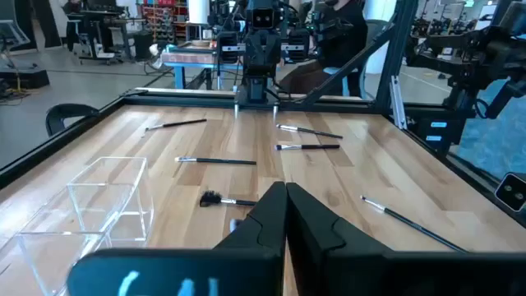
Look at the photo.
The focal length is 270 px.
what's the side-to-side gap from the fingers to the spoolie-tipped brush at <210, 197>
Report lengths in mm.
It comes to 87mm to the left.
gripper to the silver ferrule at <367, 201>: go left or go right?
Right.
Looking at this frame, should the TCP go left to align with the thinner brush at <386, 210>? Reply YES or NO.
NO
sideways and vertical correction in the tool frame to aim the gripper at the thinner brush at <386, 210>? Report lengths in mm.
You'd move 159mm to the right and 149mm down.
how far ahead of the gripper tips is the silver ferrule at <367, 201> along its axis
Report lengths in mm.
246mm or so.
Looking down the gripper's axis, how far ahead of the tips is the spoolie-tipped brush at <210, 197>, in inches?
9.1in or so.
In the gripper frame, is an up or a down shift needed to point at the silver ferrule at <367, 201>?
You'd move down.
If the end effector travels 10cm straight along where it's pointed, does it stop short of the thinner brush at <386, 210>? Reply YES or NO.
YES
